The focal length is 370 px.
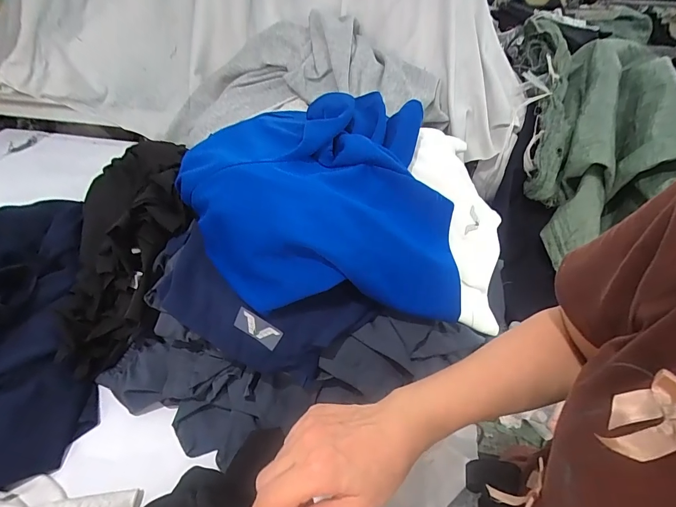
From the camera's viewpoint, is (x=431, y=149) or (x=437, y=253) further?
(x=431, y=149)

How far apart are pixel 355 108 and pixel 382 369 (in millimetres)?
381

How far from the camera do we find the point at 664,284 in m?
0.198

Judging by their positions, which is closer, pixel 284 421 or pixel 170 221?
pixel 284 421

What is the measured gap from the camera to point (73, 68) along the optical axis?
99.8 centimetres

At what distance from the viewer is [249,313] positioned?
419 millimetres

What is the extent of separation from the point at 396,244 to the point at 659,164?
68.0cm

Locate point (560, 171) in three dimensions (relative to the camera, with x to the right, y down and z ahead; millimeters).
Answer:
(491, -182, 826)

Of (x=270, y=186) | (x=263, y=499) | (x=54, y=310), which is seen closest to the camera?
(x=263, y=499)

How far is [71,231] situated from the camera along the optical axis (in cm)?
61.6

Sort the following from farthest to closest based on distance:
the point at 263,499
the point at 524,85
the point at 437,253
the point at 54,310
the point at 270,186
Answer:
the point at 524,85, the point at 54,310, the point at 437,253, the point at 270,186, the point at 263,499

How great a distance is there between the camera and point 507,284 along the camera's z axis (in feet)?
2.937

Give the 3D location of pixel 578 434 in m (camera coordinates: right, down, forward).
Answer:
(0.131, 0.099, 0.204)

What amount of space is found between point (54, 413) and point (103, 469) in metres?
0.098

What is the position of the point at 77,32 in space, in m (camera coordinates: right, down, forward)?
(-0.671, -0.569, 0.964)

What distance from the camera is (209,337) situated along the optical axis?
0.424 meters

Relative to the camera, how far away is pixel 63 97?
1032 mm

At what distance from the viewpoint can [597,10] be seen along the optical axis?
1.820 metres

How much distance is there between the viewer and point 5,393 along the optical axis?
1.544 ft

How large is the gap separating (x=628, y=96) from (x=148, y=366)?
1209 mm

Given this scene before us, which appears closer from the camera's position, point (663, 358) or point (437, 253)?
point (663, 358)

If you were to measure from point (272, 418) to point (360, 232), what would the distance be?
0.258 meters

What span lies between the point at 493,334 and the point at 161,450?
1.539 feet
